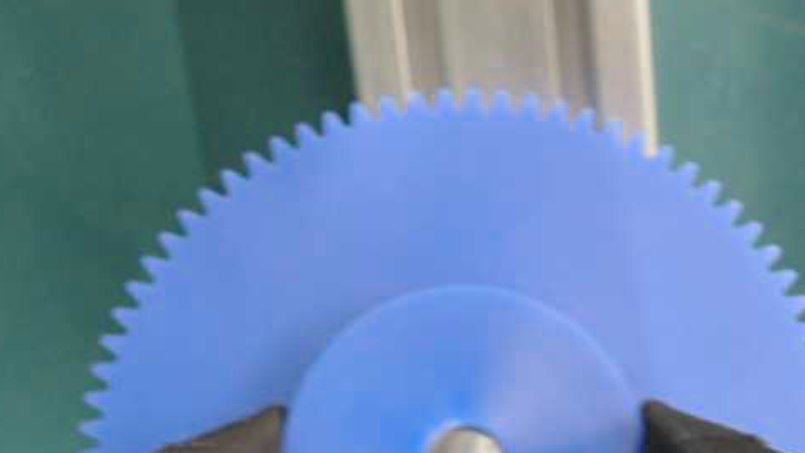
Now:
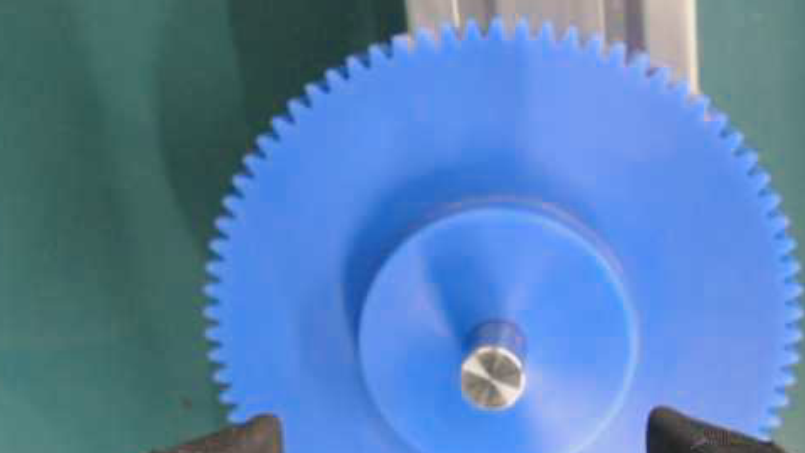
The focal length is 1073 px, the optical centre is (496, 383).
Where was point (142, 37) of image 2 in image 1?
[71, 91]
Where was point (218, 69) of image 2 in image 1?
[152, 124]
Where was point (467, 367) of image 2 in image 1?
moved
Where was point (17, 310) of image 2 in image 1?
out of view
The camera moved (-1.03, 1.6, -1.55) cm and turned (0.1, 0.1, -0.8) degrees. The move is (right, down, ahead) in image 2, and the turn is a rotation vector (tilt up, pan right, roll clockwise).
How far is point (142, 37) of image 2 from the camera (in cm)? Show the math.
In image 1: (71, 91)
Lens distortion: small
Without the rotation = (71, 91) rotated by (-0.1, -0.1, 0.8) degrees = (73, 87)
Parallax in x = 73 - 142 = -69 px
Pixels from centre = 73 - 496 = -423 px
Depth = (focal length · move right - pixels from centre · move ahead) / parallax = (1073 · (-1.03) - (-423) · (-1.55)) / (-69) = (-1105.19 - 655.65) / (-69) = -1760.84 / (-69) = 25.5 cm
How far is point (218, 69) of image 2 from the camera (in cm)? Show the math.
In image 1: (152, 124)
Lens distortion: small
Without the rotation = (152, 124) rotated by (-0.1, -0.1, 0.8) degrees = (154, 121)
Parallax in x = 154 - 218 = -64 px
Pixels from centre = 154 - 496 = -342 px
Depth = (focal length · move right - pixels from centre · move ahead) / parallax = (1073 · (-1.03) - (-342) · (-1.55)) / (-64) = (-1105.19 - 530.1) / (-64) = -1635.29 / (-64) = 25.6 cm
